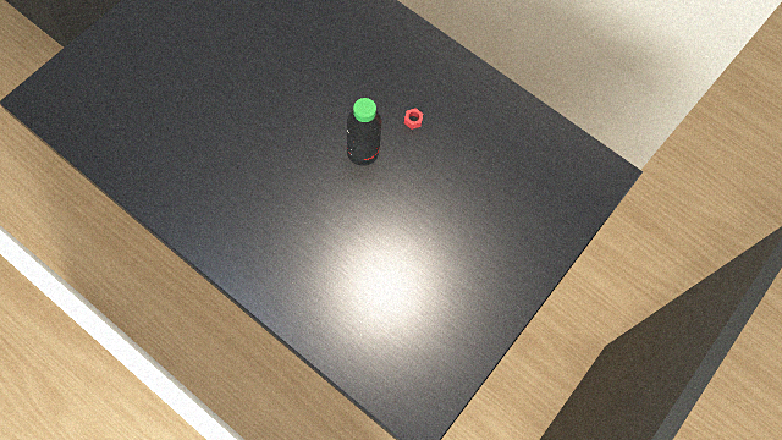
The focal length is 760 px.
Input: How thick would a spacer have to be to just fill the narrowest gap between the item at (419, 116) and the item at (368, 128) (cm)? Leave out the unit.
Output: 5.4
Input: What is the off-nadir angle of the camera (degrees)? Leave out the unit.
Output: 22
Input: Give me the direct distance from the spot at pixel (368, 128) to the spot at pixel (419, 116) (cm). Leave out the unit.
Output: 13.8
